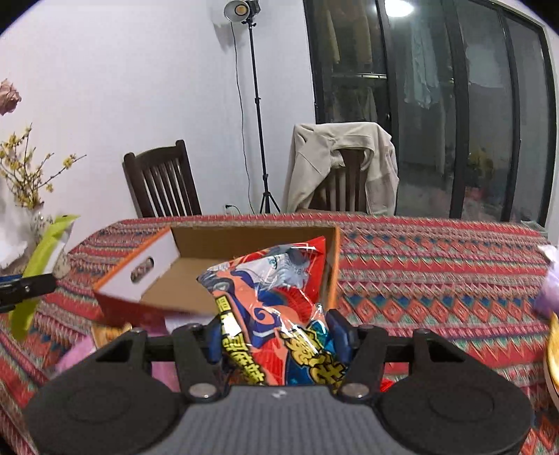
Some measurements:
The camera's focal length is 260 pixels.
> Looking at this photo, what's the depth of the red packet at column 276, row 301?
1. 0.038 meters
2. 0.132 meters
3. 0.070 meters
2
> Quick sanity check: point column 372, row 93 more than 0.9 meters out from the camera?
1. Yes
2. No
1
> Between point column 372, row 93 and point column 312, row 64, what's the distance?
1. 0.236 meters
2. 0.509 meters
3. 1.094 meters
2
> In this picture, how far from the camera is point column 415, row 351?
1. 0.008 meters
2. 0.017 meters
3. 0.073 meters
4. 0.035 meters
3
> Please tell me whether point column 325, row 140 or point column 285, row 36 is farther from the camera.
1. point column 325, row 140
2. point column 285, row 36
2
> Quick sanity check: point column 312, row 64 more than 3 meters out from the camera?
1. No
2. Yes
1
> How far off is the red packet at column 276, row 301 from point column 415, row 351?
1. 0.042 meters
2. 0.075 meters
2
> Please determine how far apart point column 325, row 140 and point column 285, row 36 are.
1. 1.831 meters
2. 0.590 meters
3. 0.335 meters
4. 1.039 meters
4
